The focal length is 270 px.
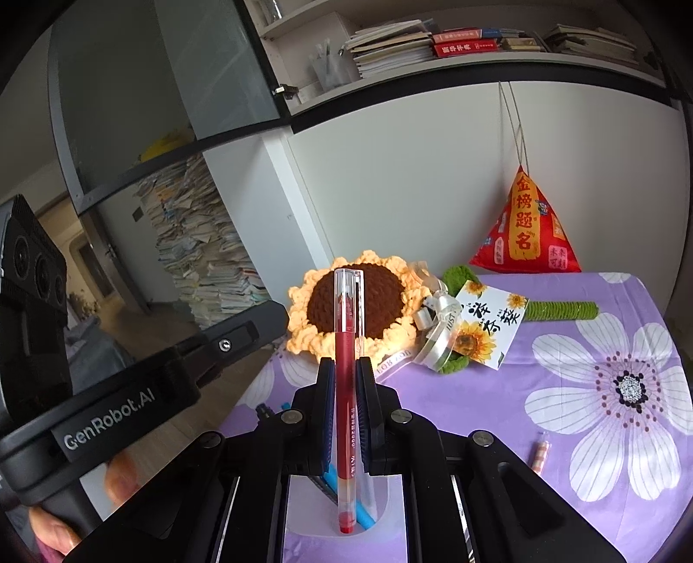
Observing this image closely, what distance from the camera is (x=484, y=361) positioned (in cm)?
23.4

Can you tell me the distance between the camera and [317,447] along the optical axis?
68 mm

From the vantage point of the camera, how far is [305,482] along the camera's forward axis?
21.0cm

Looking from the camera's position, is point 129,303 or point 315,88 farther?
point 129,303

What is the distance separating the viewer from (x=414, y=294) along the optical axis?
1.027 feet

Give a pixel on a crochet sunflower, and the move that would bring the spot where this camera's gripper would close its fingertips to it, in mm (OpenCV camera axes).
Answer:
[384,302], offset (46, -29, 184)

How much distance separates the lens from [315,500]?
0.623 feet

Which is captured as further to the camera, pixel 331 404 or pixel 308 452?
pixel 331 404

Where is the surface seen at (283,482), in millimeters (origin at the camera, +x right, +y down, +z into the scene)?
(-16, 49, 56)

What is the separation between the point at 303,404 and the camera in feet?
0.285

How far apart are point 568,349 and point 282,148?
26.64 inches

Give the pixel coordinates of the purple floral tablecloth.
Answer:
(563, 390)

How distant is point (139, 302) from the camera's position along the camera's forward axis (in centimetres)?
251.7

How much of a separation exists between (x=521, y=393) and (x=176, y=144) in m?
1.465

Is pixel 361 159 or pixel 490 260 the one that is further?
pixel 361 159

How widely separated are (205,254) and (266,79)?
2.598 feet

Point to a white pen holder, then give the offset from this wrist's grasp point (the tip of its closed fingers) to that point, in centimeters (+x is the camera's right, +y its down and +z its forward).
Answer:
[303,498], offset (-3.9, 15.2, 6.5)

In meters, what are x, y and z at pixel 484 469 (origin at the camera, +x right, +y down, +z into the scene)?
(0.036, 0.045, 0.051)

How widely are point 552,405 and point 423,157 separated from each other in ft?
1.610

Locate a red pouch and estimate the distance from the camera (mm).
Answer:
(524, 225), 363 mm

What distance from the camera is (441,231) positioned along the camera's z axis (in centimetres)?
56.3
